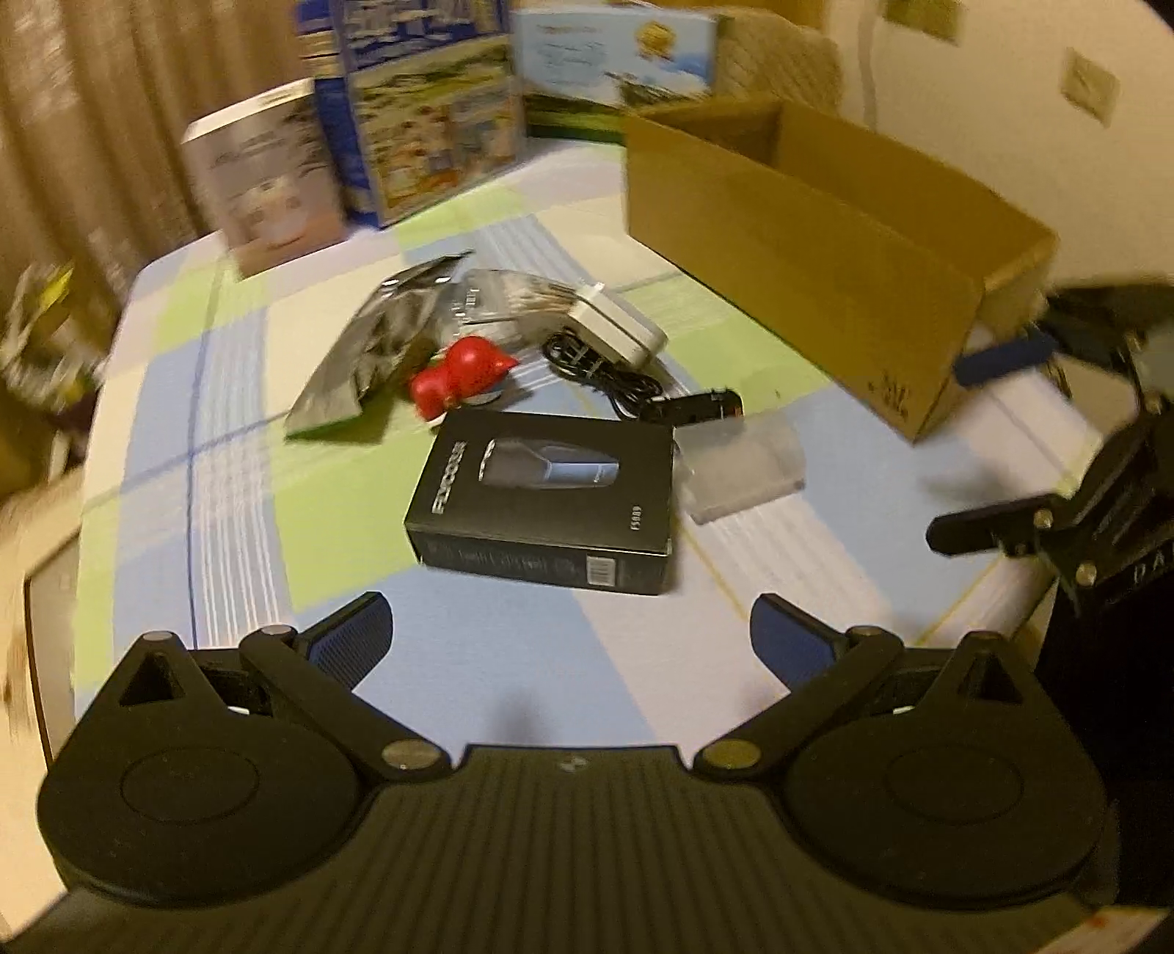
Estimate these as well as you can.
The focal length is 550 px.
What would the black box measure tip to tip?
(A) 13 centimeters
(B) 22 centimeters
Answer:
A
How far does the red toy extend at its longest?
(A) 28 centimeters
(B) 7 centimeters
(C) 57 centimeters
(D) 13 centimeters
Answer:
B
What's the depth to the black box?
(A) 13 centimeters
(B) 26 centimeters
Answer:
B
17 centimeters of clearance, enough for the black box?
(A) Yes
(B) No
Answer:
A
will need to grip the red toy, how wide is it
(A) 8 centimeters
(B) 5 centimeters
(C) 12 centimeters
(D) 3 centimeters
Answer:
D
